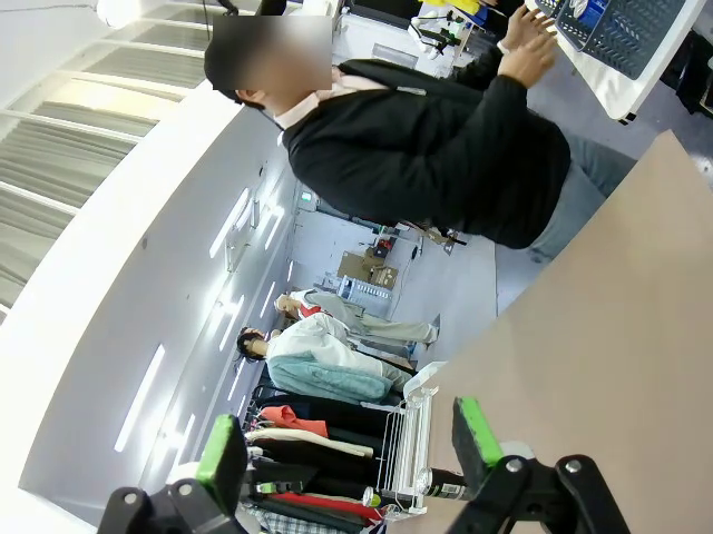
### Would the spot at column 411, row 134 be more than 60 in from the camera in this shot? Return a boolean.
False

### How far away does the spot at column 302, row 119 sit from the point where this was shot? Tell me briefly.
Maybe 29 in.

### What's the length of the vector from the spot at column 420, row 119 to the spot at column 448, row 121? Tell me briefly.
Just about 2 in.

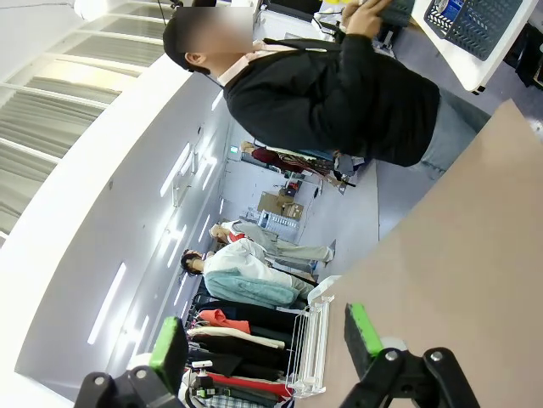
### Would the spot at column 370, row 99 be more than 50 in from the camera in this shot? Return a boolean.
False

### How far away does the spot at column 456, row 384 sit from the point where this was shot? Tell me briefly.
Maybe 3 in.

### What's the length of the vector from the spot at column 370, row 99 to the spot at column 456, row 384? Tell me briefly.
Just about 31 in.

